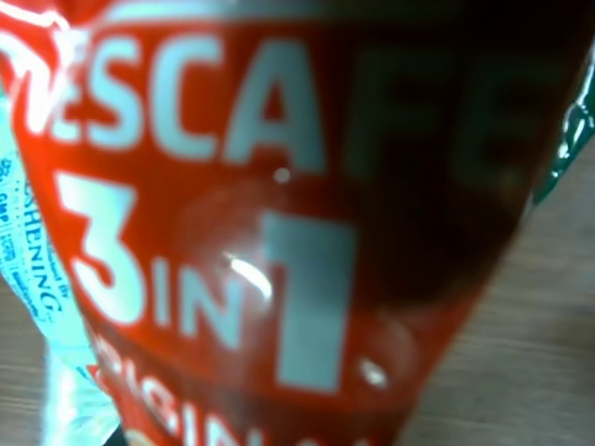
Q: Camera-to-surface at x=35, y=361 range? I need it in centimeters. Round it. Just the number.
A: 14
Q: Estimate how far from the lens the surface at x=45, y=369 is. I need it in centimeters. Round it. Just the number.
A: 14
Q: What's the z-distance of the surface at x=591, y=278 from the camera? I need it in centimeters. Round it. Just the number.
A: 13
Q: In terms of distance from the camera, does the surface at x=569, y=126 exceed the surface at x=96, y=414?
A: nope
Q: Tell me how far it is between the surface at x=96, y=414 and the surface at x=26, y=323. I need it in centimeters. Round it. Just the number.
A: 4
Q: I want to know how far the surface at x=554, y=236 is from the camera. I need it in centimeters. Round it. Just the number.
A: 13
